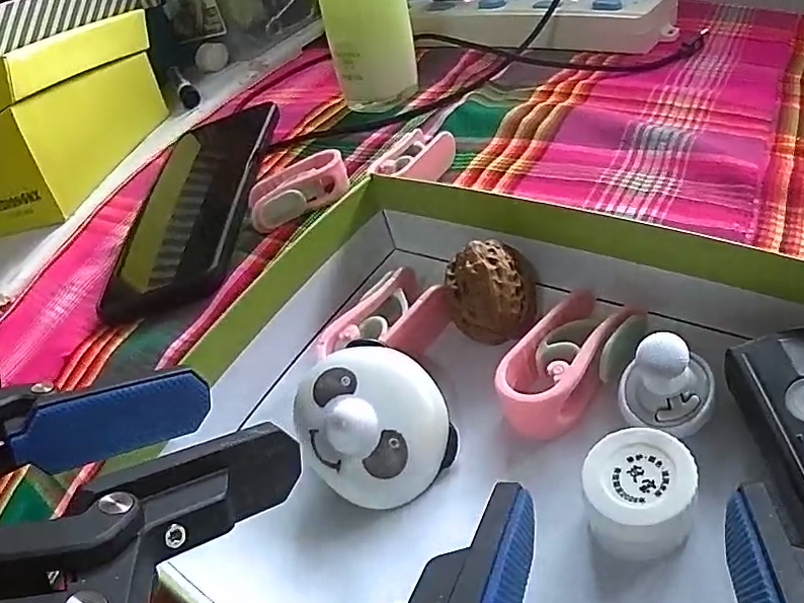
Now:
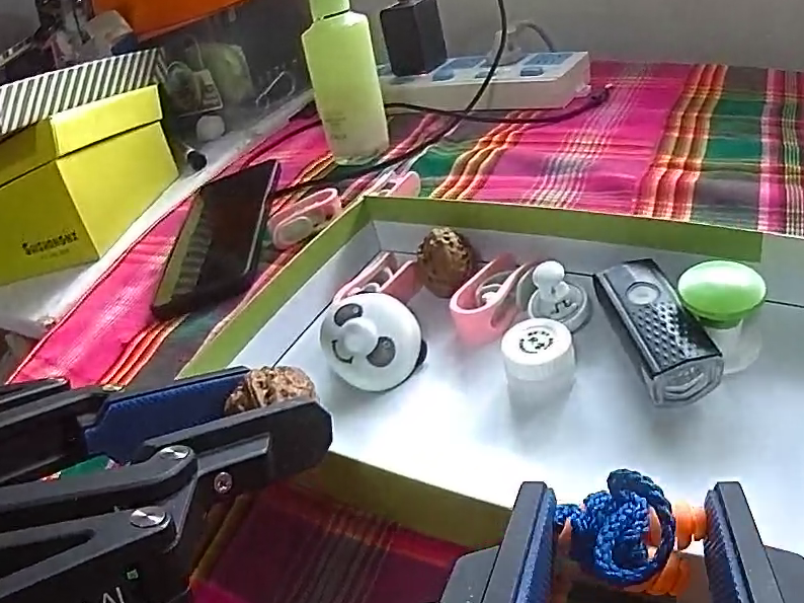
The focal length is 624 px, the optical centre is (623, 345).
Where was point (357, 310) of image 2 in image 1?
[349, 382]
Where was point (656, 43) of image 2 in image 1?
out of view
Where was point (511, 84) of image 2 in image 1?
[580, 19]
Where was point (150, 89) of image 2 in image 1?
[135, 15]
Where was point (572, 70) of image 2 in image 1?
[658, 7]
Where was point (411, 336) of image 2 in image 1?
[433, 423]
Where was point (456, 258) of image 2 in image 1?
[505, 295]
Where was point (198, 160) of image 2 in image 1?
[191, 97]
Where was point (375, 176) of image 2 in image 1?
[395, 132]
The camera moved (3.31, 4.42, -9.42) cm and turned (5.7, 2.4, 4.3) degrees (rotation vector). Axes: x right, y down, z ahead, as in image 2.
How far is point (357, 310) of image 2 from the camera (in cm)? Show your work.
In image 1: (349, 382)
Lens distortion: too large to triangulate
Depth: about 23.9 cm
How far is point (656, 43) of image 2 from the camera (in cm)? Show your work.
In image 1: out of view, so can't triangulate
Depth: about 58.6 cm
